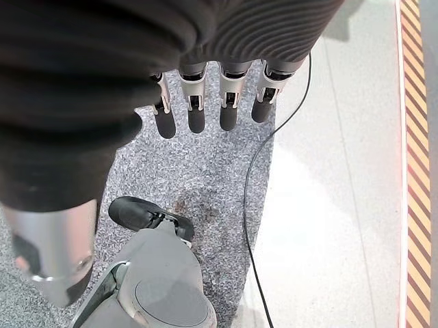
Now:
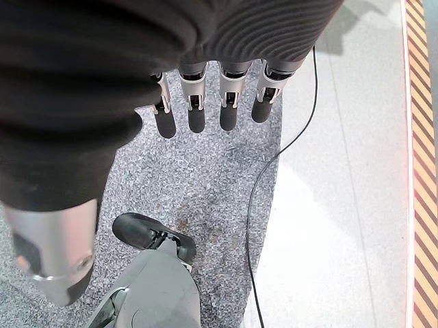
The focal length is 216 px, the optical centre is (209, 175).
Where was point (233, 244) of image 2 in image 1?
[231, 223]
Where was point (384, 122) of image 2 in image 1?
[378, 98]
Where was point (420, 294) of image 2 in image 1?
[414, 265]
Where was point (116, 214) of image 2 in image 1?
[112, 199]
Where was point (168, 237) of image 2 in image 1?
[165, 218]
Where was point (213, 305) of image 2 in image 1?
[213, 282]
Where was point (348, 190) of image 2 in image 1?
[342, 167]
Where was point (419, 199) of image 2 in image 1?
[412, 174]
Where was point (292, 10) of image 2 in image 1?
on the gripper
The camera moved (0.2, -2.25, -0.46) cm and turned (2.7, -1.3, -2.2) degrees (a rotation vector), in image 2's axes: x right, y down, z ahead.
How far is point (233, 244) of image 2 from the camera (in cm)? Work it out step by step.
Same point in image 1: (231, 223)
Lens distortion: small
With the camera's turn undone = (231, 223) rotated by (-2.7, 1.3, 2.2) degrees = (234, 235)
Shift in y = 235 - 244 = -9 px, too small to triangulate
Depth ≈ 53.2 cm
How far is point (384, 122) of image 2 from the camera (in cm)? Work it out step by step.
Same point in image 1: (378, 98)
Lens distortion: small
With the camera's turn undone = (378, 98) rotated by (-2.7, 1.3, 2.2) degrees = (386, 115)
Shift in y = 115 - 122 = -7 px, too small to triangulate
Depth ≈ 69.1 cm
